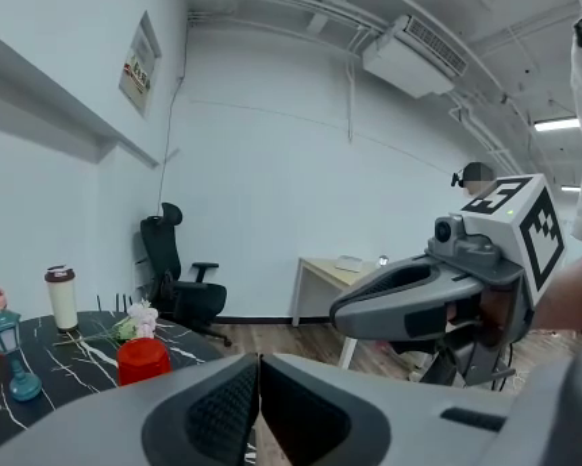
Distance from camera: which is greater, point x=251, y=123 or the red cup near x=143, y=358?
point x=251, y=123
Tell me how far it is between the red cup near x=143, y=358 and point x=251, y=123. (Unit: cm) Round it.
200
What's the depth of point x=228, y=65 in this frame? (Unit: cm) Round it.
164
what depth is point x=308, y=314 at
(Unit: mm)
2141
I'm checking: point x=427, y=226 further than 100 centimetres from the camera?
Yes.
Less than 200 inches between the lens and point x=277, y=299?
Yes.
